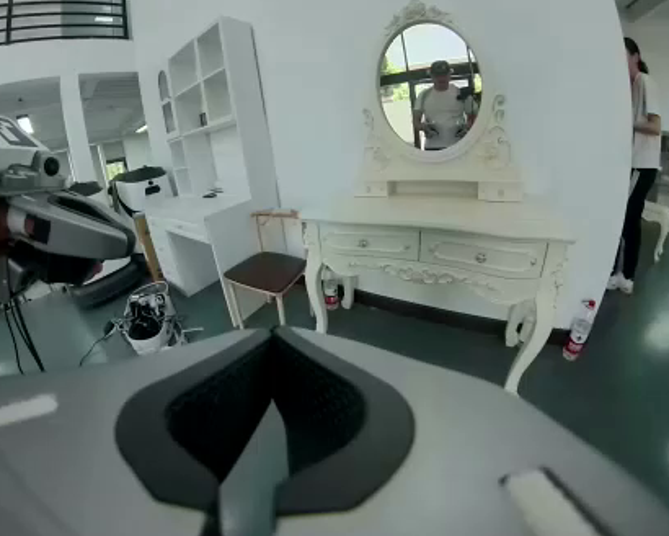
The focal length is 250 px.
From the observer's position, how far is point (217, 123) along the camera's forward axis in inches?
51.28

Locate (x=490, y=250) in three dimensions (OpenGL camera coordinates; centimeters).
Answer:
(50.2, 3.7, -76.7)

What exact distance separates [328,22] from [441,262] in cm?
132.2

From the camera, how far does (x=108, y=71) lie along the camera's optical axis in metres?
1.61

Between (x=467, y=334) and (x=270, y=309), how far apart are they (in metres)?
1.25

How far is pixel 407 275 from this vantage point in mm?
965

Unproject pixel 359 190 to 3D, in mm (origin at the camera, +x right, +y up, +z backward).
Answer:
(134, 378, -1192)

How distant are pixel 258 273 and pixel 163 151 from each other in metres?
2.16

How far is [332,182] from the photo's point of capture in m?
1.44

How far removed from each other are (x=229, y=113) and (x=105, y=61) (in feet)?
8.50

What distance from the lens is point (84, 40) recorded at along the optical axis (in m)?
1.15

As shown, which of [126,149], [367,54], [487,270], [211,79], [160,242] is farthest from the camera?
[126,149]

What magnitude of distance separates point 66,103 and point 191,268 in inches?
106.15

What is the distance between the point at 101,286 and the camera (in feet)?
5.51

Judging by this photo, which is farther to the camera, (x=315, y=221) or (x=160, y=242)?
(x=160, y=242)

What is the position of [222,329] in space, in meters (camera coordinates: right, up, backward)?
(-0.731, -0.439, -1.563)

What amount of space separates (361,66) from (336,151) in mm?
486

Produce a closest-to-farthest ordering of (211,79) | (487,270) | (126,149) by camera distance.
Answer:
(487,270) < (211,79) < (126,149)

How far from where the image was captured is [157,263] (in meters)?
2.04

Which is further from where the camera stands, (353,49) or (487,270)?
(353,49)

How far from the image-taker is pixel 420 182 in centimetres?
111.7

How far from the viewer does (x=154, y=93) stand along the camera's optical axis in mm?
1929
